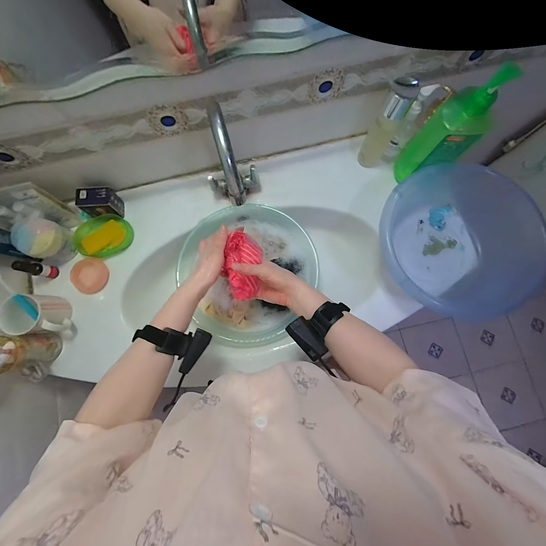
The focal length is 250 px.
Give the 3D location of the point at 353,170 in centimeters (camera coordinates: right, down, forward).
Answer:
(19.7, -24.9, 60.7)

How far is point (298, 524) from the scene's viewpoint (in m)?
0.17

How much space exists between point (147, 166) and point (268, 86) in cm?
35.0

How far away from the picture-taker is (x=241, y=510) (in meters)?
0.18

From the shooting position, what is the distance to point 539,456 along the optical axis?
1.18 metres

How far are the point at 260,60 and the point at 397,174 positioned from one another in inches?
15.23

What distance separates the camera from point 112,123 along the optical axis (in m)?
0.44

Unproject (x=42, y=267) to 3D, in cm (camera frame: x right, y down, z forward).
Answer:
(-50.2, -1.2, 54.1)

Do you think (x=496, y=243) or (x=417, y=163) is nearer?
(x=417, y=163)

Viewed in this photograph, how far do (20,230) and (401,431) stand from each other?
0.74 metres

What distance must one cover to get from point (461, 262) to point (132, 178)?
0.80 meters

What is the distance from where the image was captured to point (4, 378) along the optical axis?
47.3cm

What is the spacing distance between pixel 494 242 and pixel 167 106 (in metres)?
1.43

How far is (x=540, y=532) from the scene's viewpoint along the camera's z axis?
0.504ft

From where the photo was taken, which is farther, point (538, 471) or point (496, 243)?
point (496, 243)

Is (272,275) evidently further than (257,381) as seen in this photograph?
Yes

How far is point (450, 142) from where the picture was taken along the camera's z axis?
0.47m

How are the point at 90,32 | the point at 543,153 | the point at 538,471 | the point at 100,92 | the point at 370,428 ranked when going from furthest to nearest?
the point at 90,32, the point at 543,153, the point at 100,92, the point at 370,428, the point at 538,471

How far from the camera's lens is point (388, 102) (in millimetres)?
464

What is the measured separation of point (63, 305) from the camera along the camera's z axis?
557 mm

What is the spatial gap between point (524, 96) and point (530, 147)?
0.471 feet

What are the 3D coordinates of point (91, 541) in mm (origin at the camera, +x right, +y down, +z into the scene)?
(-139, 205, 190)

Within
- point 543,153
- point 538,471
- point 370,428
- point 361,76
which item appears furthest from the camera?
point 543,153
